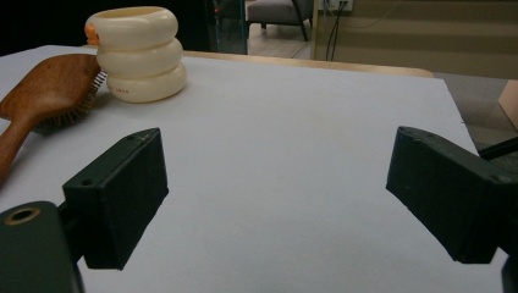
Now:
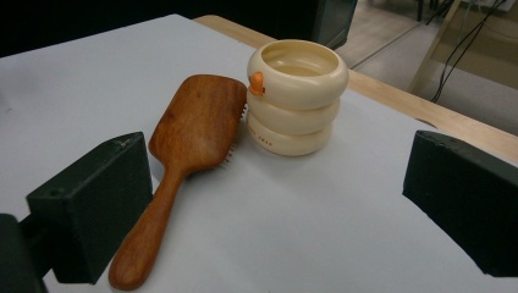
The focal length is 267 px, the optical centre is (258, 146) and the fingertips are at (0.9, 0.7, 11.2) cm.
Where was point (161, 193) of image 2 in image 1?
[5, 135]
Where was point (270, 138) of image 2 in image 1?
[126, 86]
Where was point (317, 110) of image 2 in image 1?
[156, 48]
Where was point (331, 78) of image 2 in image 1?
[157, 16]
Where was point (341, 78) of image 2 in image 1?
[168, 17]
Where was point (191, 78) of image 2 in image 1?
[43, 60]
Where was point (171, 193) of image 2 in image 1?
[17, 133]
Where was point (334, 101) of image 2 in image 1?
[172, 38]
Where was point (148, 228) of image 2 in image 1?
out of view
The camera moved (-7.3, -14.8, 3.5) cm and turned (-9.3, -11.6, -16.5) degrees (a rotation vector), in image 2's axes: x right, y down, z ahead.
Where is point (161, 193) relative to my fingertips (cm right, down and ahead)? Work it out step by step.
Match in image 1: (5, 135)
Lens distortion: small
Corrected for the turn = (5, 135) rotated by (9.3, 11.6, 16.5) degrees = (102, 39)
Disparity in y = 39 - 193 = -154 px
Pixels from centre = 39 - 146 = -107 px
Depth = (focal length * move down - pixels from centre * move ahead) / disparity = (267 * (-14.8) - (-107) * 3.5) / (-154) = (-3951.6 - (-374.5)) / (-154) = -3577.1 / (-154) = 23.2 cm
Right of the camera = (x - centre x) * depth / focal length = (161 - 258) * 23.2 / 267 = -8.4 cm
Down from the camera = (y - centre y) * depth / focal length = (193 - 146) * 23.2 / 267 = 4.1 cm
From the fingertips = (right, down, depth) - fingertips = (-8.4, 4.1, 23.2) - (0.9, 0.7, 11.2) = (-9.3, 3.4, 12.0) cm
If I closed now, would that point be between the fingertips? no
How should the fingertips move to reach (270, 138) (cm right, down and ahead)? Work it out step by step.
Match in image 1: (126, 86)
Lens distortion: small
Corrected for the turn = (126, 86) rotated by (9.3, 11.6, 16.5) degrees = (209, 17)
Disparity in y = 17 - 138 = -121 px
Pixels from centre = 17 - 146 = -129 px
Depth = (focal length * move down - pixels from centre * move ahead) / disparity = (267 * (-14.8) - (-129) * 3.5) / (-121) = (-3951.6 - (-451.5)) / (-121) = -3500.1 / (-121) = 28.9 cm
Right of the camera = (x - centre x) * depth / focal length = (270 - 258) * 28.9 / 267 = 1.3 cm
Down from the camera = (y - centre y) * depth / focal length = (138 - 146) * 28.9 / 267 = -0.9 cm
From the fingertips = (right, down, depth) - fingertips = (1.3, -0.9, 28.9) - (0.9, 0.7, 11.2) = (0.4, -1.6, 17.7) cm
If I closed now, would that point be between the fingertips? no
